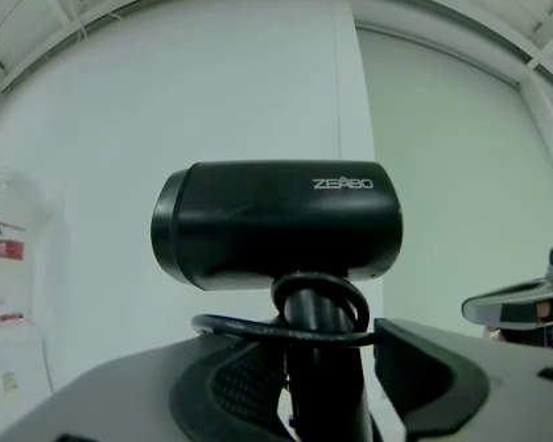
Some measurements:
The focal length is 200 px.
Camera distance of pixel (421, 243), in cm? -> 53.1 centimeters.
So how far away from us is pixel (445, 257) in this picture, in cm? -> 50.7 centimeters.
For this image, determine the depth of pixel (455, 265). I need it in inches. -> 19.4 inches.
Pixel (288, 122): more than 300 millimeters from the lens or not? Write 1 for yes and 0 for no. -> 1
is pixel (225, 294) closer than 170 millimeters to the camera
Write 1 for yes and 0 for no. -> 0
